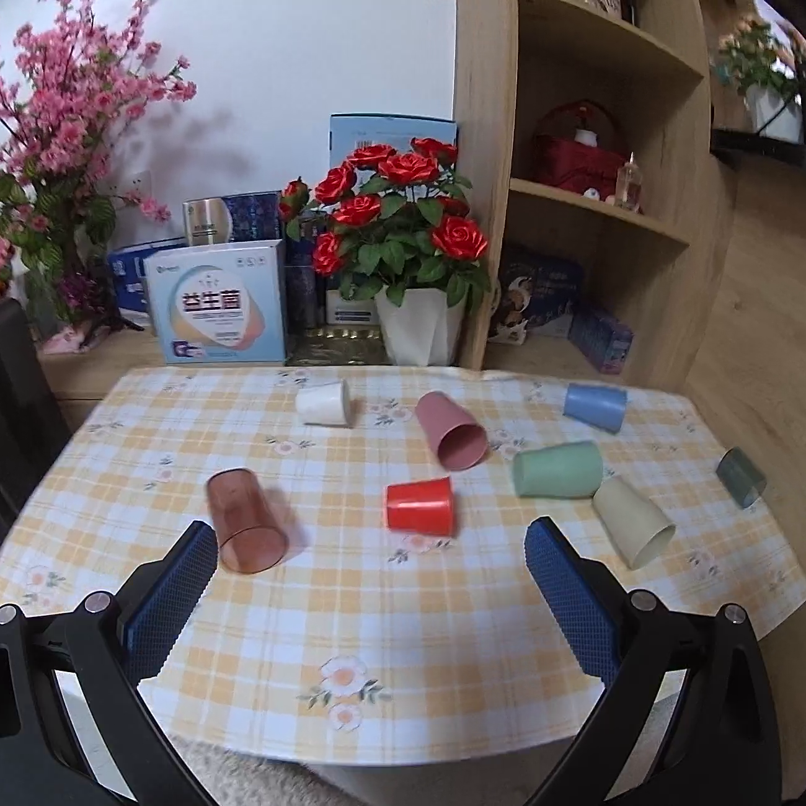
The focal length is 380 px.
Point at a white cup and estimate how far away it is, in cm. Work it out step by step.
Position in the image: (322, 403)
Edge pixels: (295, 408), (350, 402)
Apparent size = sqrt((350 - 295)^2 + (408 - 402)^2) = 55 px
Physical size: about 7.6 cm
Distance = focal length * physical size / apparent size = 380 * 7.6 / 55 = 52.5 cm
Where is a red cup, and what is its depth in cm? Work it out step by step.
Position in the image: (420, 506)
Edge pixels: (383, 512), (456, 506)
Apparent size = sqrt((456 - 383)^2 + (512 - 506)^2) = 73 px
Physical size: about 7.3 cm
Distance = focal length * physical size / apparent size = 380 * 7.3 / 73 = 38.0 cm
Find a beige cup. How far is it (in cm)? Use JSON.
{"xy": [633, 522], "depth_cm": 33.6}
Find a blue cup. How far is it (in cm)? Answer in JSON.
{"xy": [595, 407], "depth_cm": 54.0}
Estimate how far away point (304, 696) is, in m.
0.25
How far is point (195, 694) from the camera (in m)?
0.23
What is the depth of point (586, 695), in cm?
23.1
